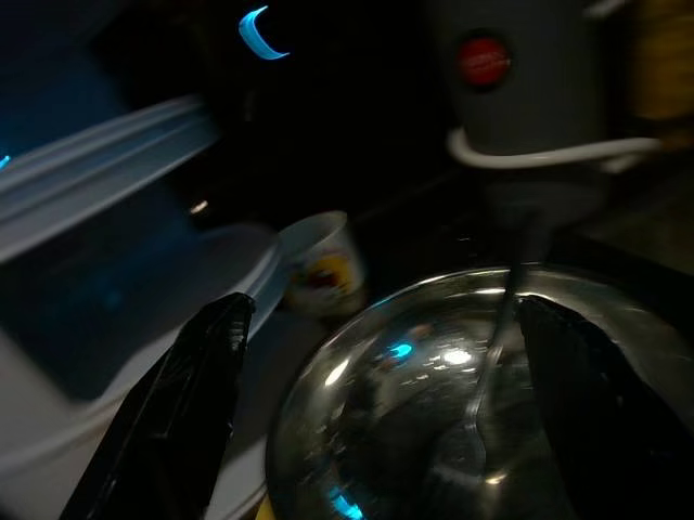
Prompt: Tell me the distance from the viewpoint to the small printed cup near column 321, row 260.
Response: approx. 0.36 meters

Prompt: Tell me the distance from the viewpoint to the grey container near column 532, row 98.
Response: approx. 0.33 meters

Prompt: Tell me the distance from the viewpoint to pixel column 175, row 377.
Response: approx. 0.07 meters

Prompt: Tell me the distance from the viewpoint to pixel column 453, row 477.
Response: approx. 0.18 meters

